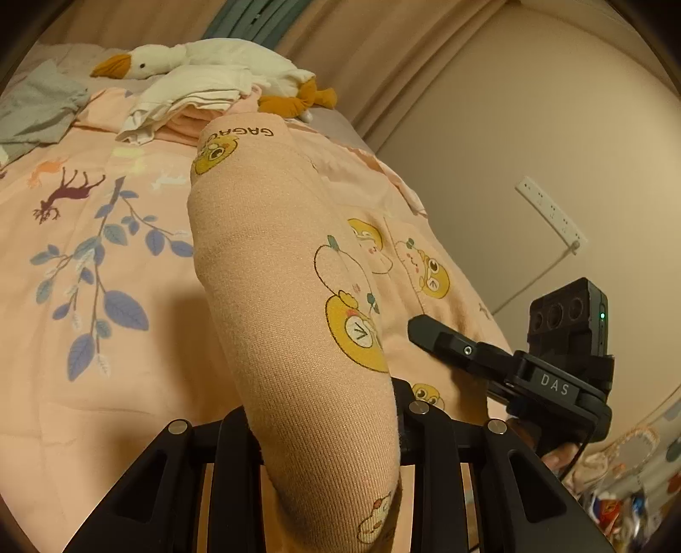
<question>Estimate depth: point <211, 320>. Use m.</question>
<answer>0.220 meters</answer>
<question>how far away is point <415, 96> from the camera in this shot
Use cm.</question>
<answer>127.1 centimeters</answer>
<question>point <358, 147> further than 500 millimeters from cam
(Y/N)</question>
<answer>Y</answer>
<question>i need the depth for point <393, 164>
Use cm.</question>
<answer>148.0 centimeters</answer>
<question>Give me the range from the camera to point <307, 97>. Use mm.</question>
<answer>694 millimeters</answer>
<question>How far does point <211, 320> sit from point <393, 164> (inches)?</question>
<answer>61.9 inches</answer>
